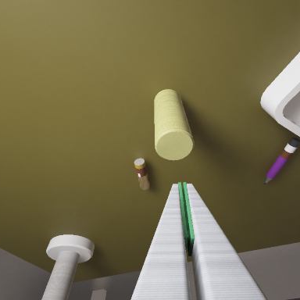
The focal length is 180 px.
Operator: How much farther away does the battery at <142, 173> sit than the spot at <209, 81>? Round it.
Robot: 0.06 meters.
Operator: How much farther away does the marker at <282, 158> sit than the spot at <30, 95>? Round it.
Robot: 0.04 meters.
Operator: How much farther away does the spot at <253, 116> sit than the cylinder at <171, 127>? Round it.
Robot: 0.08 meters.
